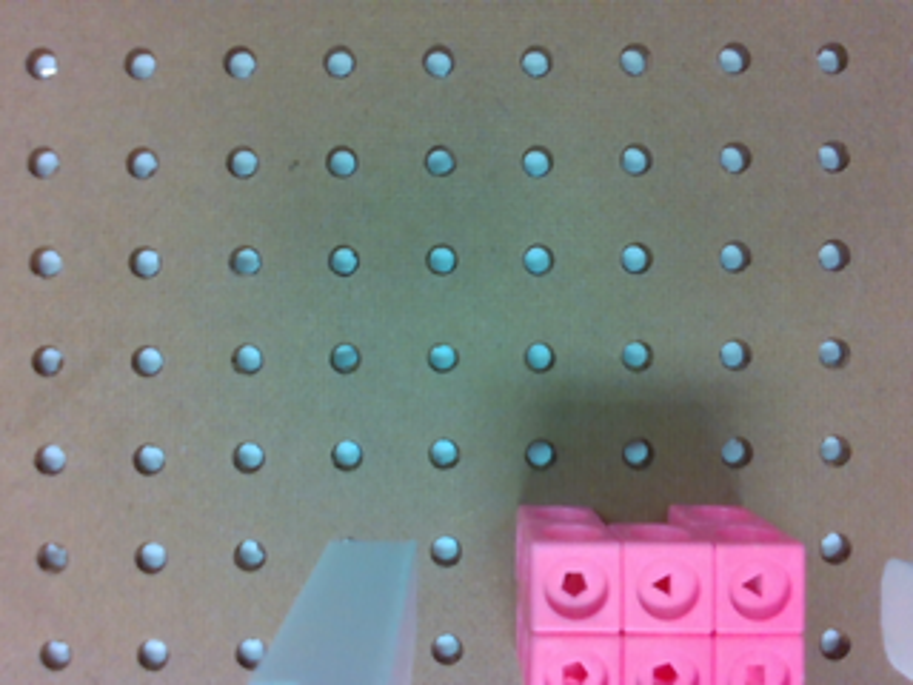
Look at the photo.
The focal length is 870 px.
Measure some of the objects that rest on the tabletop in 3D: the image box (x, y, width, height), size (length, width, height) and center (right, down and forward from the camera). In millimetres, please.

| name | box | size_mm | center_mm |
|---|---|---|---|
| pink plastic block | [516, 511, 106, 125] | [22, 21, 41] | [23, 50, 203] |

